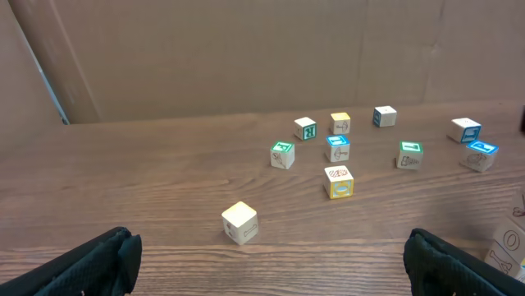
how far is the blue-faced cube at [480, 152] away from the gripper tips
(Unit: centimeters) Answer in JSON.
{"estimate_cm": 40.7}

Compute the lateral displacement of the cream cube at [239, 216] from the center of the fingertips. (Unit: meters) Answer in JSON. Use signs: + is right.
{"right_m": -0.026}

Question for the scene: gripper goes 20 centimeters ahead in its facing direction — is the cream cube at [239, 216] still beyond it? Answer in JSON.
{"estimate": false}

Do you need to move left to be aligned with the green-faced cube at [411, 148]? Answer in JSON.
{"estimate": false}

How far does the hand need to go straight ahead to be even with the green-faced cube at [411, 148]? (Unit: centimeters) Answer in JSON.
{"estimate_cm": 27.6}

